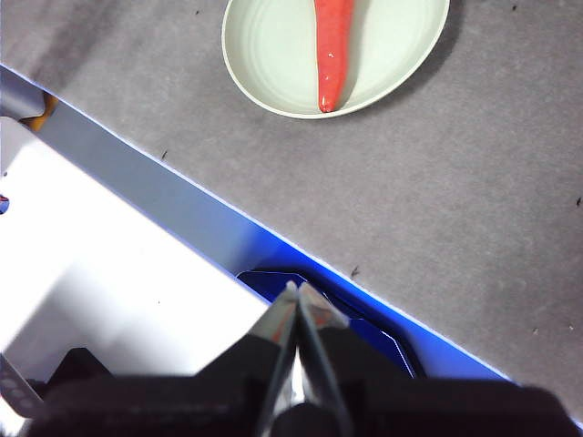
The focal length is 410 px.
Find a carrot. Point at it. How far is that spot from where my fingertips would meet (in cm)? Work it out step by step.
Where the fingertips would meet: at (298, 296), depth: about 13.4 cm
Carrot: at (337, 64), depth: about 33.6 cm
Forward = object depth - fingertip depth = 33.6 - 13.4 = 20.2 cm
Right of the fingertips: about 3.2 cm
Down from the fingertips: about -15.1 cm
Straight-line distance = sqrt(forward^2 + right^2 + down^2) = sqrt(20.2^2 + 3.2^2 + (-15.1)^2) = 25.4 cm
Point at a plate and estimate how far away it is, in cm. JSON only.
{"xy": [268, 34], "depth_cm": 39.8}
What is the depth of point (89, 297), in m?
0.393
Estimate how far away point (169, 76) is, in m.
0.422
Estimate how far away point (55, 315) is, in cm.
40.1
